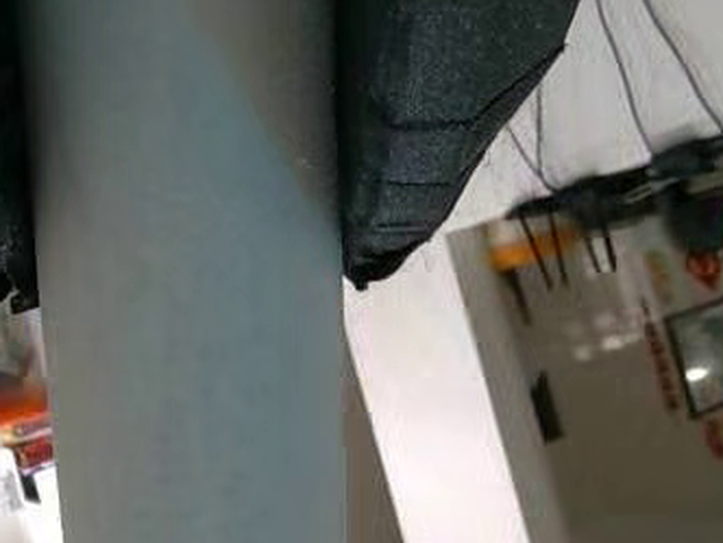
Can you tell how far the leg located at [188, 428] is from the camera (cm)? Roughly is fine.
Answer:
Roughly 8 cm
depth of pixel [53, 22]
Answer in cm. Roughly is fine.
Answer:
Roughly 8 cm
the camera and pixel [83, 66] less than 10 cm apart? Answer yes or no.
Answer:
Yes
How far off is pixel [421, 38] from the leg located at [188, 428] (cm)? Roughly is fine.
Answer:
Roughly 4 cm
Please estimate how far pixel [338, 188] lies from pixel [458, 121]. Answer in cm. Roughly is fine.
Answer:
Roughly 2 cm
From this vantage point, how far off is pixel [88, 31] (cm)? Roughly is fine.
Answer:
Roughly 8 cm
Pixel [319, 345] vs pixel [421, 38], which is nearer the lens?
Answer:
Pixel [421, 38]
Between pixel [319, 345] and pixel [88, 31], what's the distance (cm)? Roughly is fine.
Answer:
Roughly 4 cm
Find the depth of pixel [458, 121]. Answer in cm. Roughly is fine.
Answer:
Roughly 7 cm
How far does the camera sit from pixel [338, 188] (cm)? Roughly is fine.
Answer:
Roughly 9 cm
